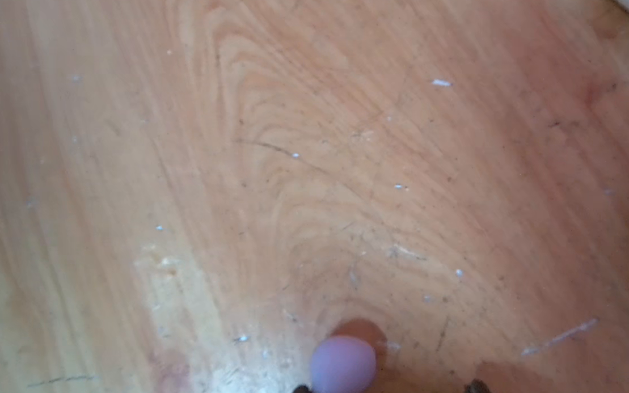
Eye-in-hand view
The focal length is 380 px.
farthest of the bench at column 211, row 92 and the loose earbud at column 342, row 365: The bench
Euclidean the point at column 397, row 167–the bench at column 211, row 92: 0.063 meters
direct distance the point at column 13, row 276–the loose earbud at column 342, row 365: 0.102 meters
the point at column 13, row 276 depth value: 0.134 meters
distance camera to the point at column 346, row 83: 0.118 meters
the point at column 227, row 107 depth value: 0.127 meters
